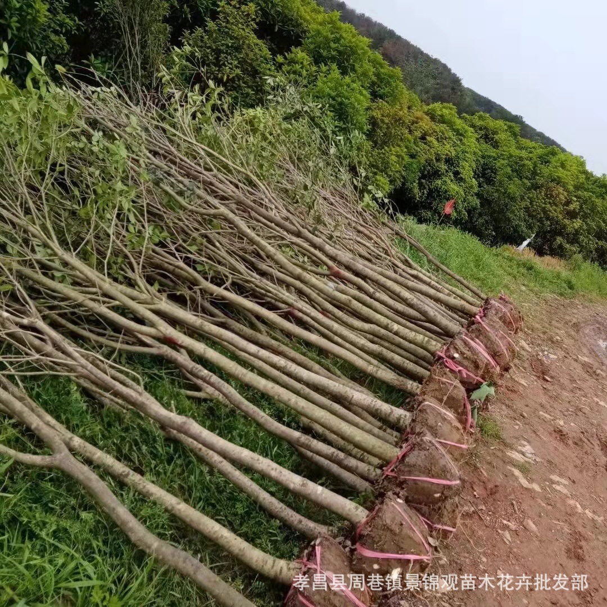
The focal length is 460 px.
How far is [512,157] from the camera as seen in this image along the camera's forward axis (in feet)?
37.2

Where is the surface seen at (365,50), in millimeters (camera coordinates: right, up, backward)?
(998, 4054, -7418)

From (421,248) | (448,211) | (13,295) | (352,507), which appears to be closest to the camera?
(352,507)

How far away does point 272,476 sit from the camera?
6.42ft

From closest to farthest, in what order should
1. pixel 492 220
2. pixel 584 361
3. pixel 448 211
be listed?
pixel 584 361 → pixel 448 211 → pixel 492 220

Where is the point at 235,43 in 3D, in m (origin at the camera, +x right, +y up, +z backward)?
(-0.90, 3.41, -6.06)

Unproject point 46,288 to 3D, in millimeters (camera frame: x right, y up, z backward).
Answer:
(-1482, 88, -2668)

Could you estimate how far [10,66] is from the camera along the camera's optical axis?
5051 millimetres

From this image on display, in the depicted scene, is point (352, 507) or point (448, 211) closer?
point (352, 507)

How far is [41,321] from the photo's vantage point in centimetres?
235

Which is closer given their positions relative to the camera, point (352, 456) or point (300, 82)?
point (352, 456)

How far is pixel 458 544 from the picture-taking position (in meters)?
2.39

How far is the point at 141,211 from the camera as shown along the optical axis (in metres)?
3.18

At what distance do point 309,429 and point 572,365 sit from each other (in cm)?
377

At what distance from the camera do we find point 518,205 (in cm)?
1080

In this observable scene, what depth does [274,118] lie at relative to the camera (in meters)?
4.67

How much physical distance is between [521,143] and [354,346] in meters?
12.2

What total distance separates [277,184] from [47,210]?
1.93 meters

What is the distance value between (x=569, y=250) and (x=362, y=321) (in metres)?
10.8

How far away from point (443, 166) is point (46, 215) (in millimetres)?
8355

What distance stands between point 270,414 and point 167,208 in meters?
1.56

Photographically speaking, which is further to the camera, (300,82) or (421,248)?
(300,82)

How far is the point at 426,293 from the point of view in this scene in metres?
3.32
